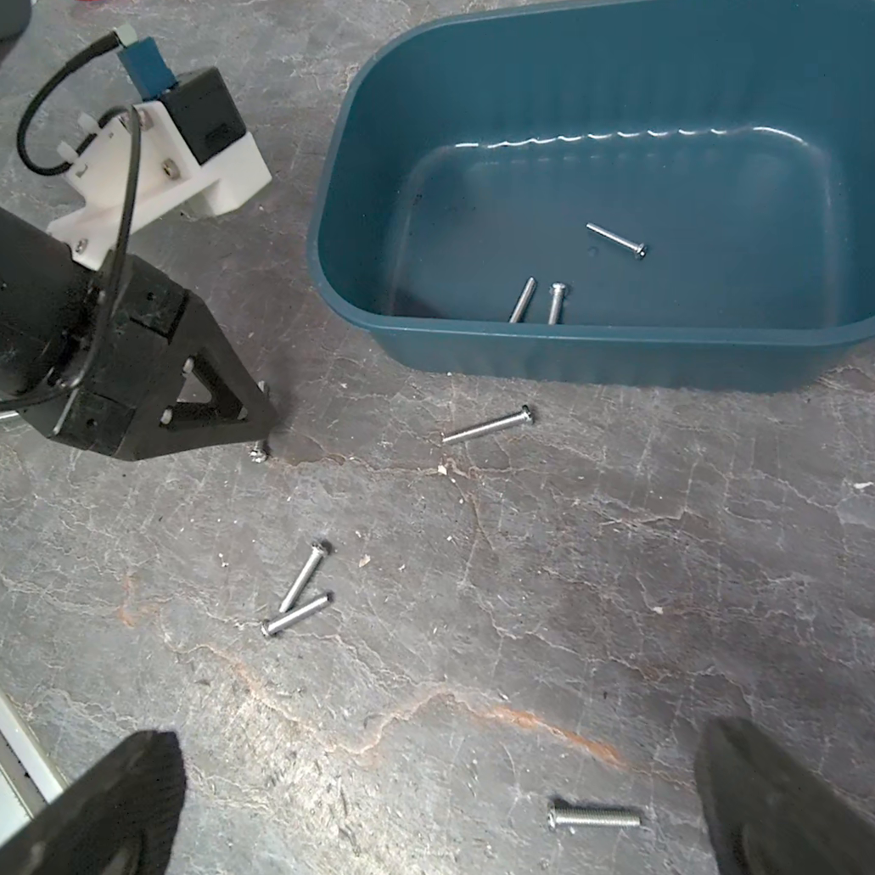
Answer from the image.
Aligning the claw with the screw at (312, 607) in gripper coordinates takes 61 mm to the left and 92 mm down.
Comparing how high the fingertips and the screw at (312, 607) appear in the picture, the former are lower.
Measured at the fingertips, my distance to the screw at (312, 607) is 181 mm.
